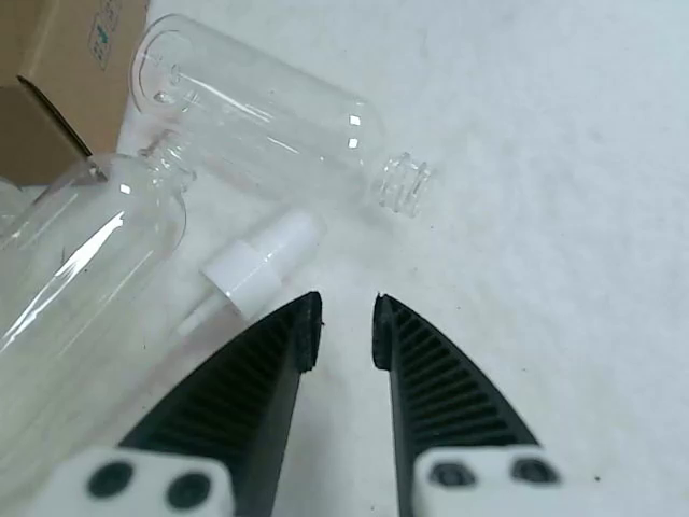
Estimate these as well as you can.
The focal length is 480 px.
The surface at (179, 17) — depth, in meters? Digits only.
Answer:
0.240
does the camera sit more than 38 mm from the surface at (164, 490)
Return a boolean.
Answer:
True
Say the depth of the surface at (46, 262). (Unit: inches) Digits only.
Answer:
7.2
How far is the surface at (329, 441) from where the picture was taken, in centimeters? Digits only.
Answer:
15.2
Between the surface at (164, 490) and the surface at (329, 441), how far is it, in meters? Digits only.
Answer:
0.088
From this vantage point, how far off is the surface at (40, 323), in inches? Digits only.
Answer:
6.8
